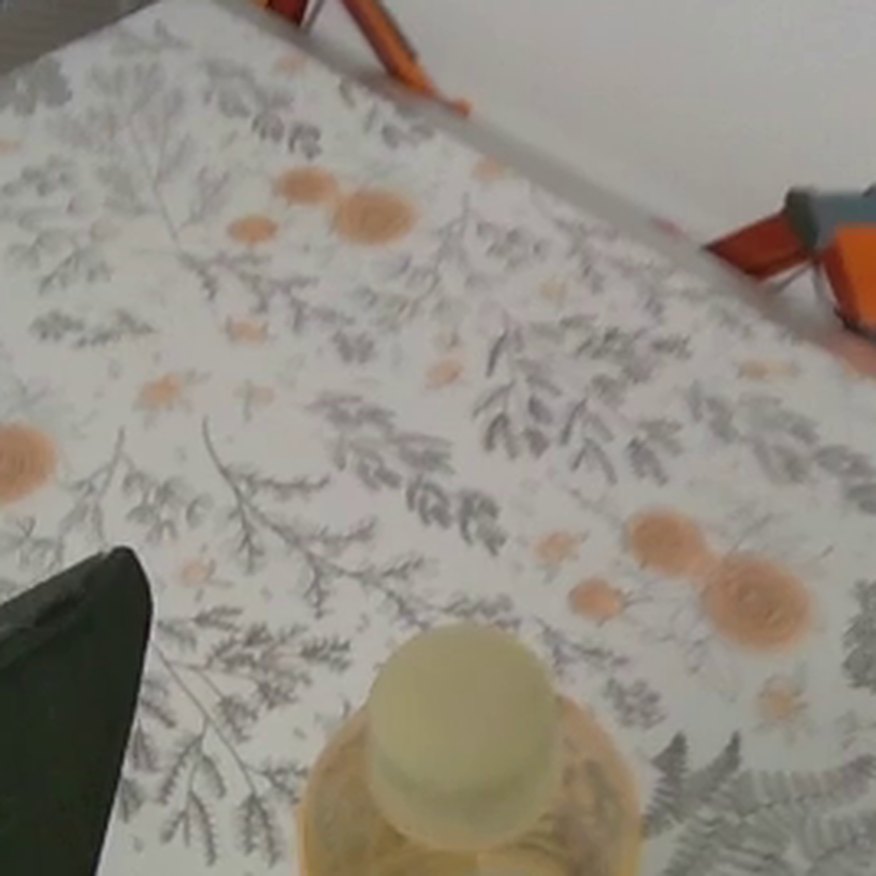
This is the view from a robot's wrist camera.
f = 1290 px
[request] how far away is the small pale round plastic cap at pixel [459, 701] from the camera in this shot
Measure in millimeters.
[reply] The small pale round plastic cap at pixel [459, 701] sits about 192 millimeters away.
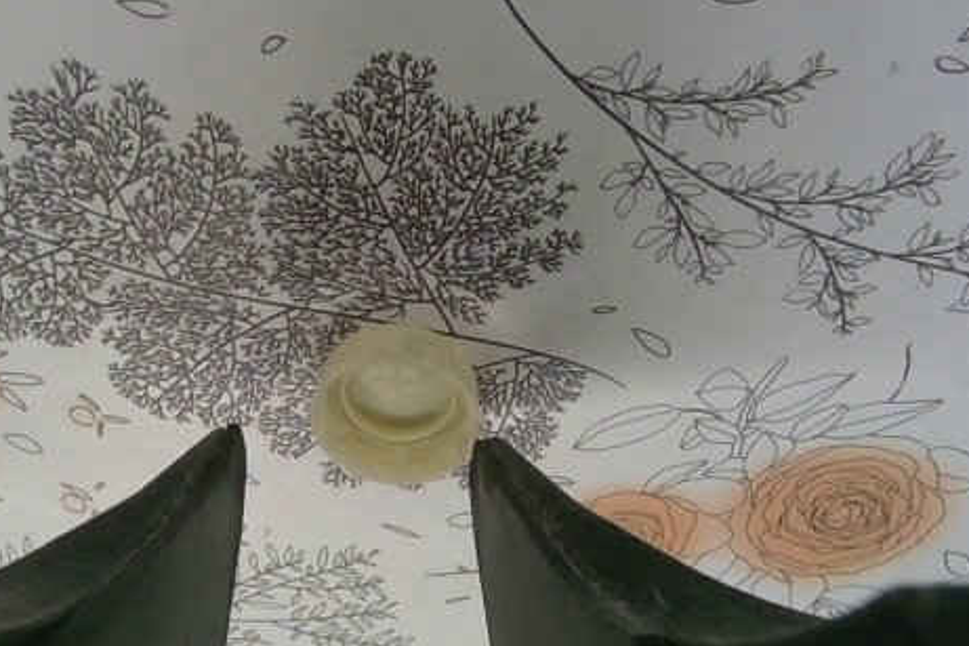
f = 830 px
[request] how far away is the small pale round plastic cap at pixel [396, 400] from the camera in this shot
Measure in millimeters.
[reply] The small pale round plastic cap at pixel [396, 400] sits about 154 millimeters away.
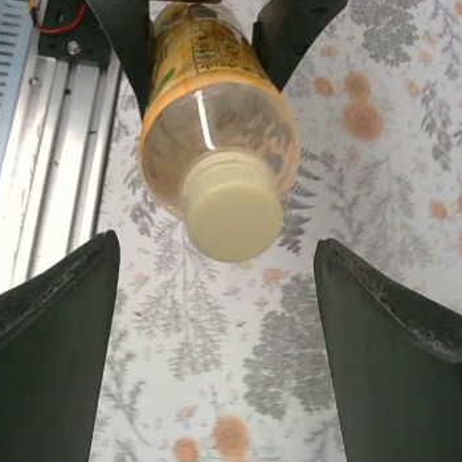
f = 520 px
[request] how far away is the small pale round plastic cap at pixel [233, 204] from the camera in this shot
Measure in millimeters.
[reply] The small pale round plastic cap at pixel [233, 204] sits about 151 millimeters away.
